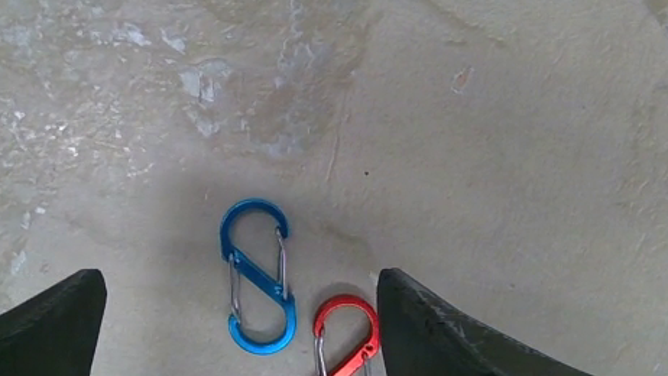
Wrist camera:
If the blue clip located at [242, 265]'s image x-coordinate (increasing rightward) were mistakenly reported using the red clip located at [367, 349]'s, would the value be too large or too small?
Too large
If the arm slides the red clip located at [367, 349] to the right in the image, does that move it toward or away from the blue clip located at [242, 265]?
Away from
